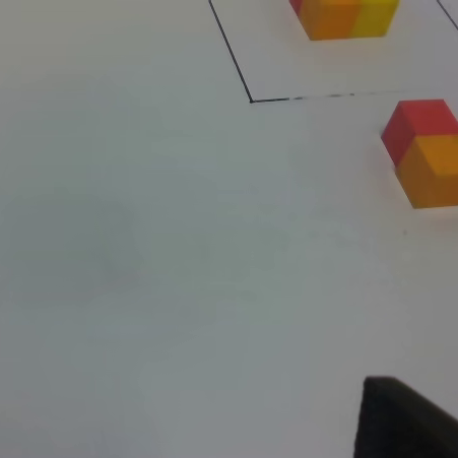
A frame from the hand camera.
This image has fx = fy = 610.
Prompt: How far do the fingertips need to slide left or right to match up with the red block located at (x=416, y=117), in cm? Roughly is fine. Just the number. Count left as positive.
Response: -20

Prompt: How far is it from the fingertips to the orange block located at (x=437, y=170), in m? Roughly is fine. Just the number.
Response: 0.40

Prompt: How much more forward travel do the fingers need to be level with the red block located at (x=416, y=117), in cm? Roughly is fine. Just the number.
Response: 38

